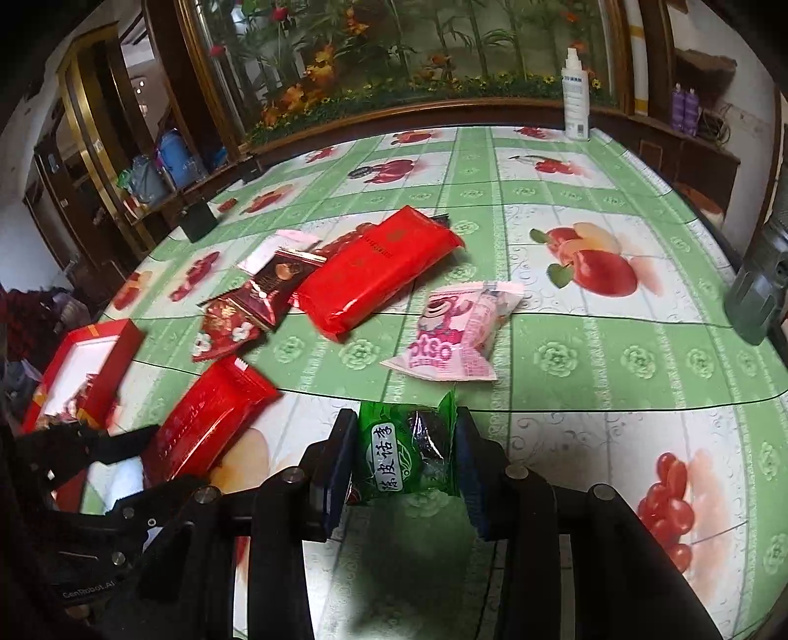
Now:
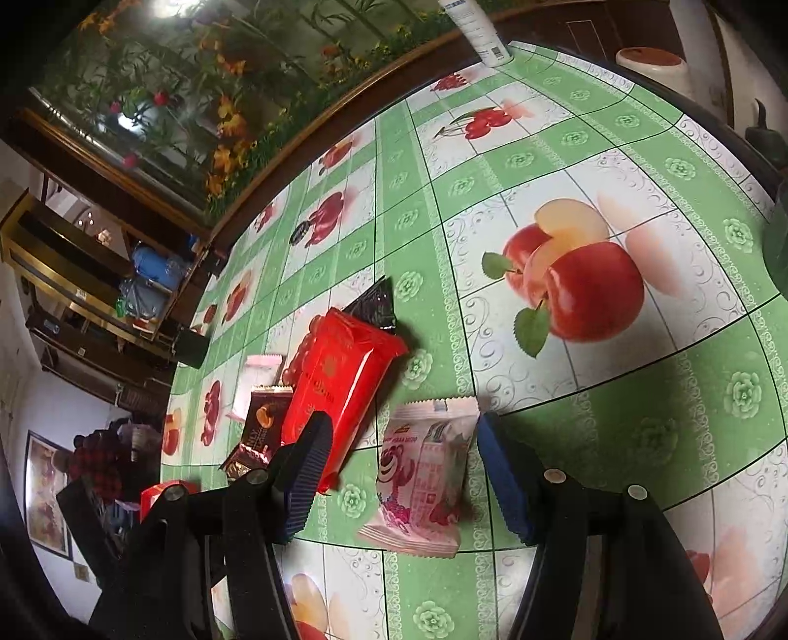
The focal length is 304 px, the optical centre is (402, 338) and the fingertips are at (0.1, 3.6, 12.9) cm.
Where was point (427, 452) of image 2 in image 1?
[484, 300]
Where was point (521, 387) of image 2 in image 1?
[548, 301]
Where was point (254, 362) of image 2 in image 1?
[285, 234]
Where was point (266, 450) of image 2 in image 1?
[273, 295]
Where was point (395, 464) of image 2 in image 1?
[448, 306]
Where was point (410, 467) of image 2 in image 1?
[467, 305]
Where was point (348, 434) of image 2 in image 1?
[384, 294]
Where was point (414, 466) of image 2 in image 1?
[472, 305]
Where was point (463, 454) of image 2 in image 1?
[501, 321]
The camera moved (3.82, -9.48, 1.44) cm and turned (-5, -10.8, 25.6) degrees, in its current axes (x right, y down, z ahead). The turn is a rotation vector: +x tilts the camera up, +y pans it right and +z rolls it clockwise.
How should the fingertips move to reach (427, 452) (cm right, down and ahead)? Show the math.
Same point in image 1: (484, 300)
Lens distortion: small
Corrected for the turn = (484, 300) rotated by (5, 10.8, -25.6) degrees = (516, 222)
Parallax in y = 222 − 452 = -230 px
Pixels from centre = 222 − 338 = -116 px
Depth = (focal length × move down − pixels from centre × move ahead) ÷ parallax = (304 × (-9.48) − (-116) × 1.44) ÷ (-230) = (-2881.92 − (-167.04)) ÷ (-230) = -2714.88 ÷ (-230) = 11.8 cm
Right of the camera ≈ 1.0 cm
Down from the camera ≈ 4.7 cm
Offset = (right, down, depth) − fingertips = (1.0, 4.7, 11.8) − (0.1, 3.6, 12.9) = (0.9, 1.1, -1.1) cm
Between the fingers? yes
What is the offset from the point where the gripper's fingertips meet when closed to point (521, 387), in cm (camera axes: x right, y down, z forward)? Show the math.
Same point in image 1: (548, 301)
Lens distortion: too large to triangulate
Depth by eye ≈ 12.4 cm
Right of the camera ≈ 5.2 cm
Down from the camera ≈ 2.1 cm
Offset = (right, down, depth) − fingertips = (5.2, 2.1, 12.4) − (0.1, 3.6, 12.9) = (5.1, -1.5, -0.5) cm
Between the fingers? no
